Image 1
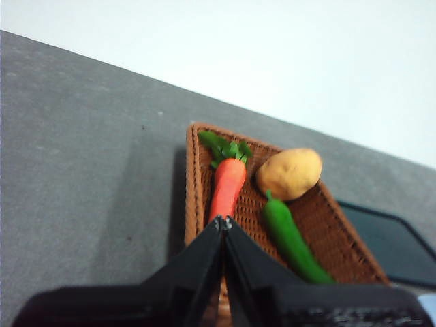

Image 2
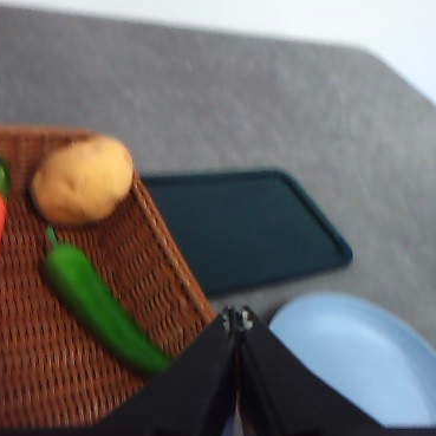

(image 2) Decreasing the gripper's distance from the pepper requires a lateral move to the left.
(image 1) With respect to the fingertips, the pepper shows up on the right side of the frame.
